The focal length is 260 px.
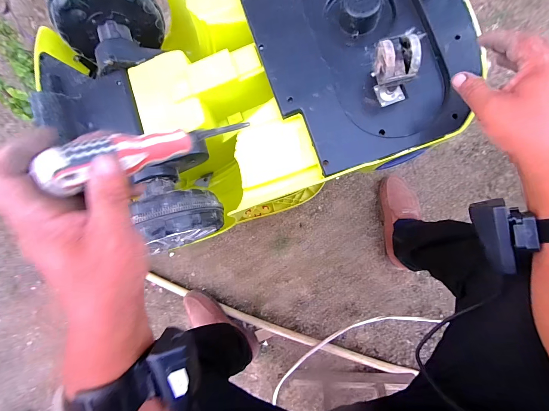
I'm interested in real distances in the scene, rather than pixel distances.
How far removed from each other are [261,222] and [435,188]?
503mm

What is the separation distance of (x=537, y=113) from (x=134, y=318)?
0.394 metres

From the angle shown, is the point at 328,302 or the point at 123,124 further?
the point at 328,302

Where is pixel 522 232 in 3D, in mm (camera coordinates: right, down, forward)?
(226, 25, 240)

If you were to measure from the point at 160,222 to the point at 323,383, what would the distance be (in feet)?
2.169

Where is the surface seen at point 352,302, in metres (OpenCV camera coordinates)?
(0.221, 0.274, 0.746)

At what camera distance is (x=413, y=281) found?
72.8 cm

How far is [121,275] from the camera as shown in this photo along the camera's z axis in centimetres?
19.1

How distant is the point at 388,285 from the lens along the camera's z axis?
2.438ft

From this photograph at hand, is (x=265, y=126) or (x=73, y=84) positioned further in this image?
(x=73, y=84)

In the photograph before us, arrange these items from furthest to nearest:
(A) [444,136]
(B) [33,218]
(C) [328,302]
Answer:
(C) [328,302], (A) [444,136], (B) [33,218]

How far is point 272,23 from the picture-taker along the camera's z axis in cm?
39.2

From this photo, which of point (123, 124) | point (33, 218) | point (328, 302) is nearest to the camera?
point (33, 218)

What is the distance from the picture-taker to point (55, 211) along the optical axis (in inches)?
7.14

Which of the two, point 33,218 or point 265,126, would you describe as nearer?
point 33,218

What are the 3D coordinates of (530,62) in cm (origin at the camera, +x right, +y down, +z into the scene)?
(23.6, -13.2, 24.3)

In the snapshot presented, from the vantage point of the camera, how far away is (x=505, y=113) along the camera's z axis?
0.248m

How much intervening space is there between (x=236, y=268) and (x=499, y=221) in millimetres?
667

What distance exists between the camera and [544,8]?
2.450 feet

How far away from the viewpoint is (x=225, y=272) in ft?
2.638

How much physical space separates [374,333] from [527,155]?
0.633 m

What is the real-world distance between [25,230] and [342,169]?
1.058 feet

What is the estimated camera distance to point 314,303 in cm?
76.2
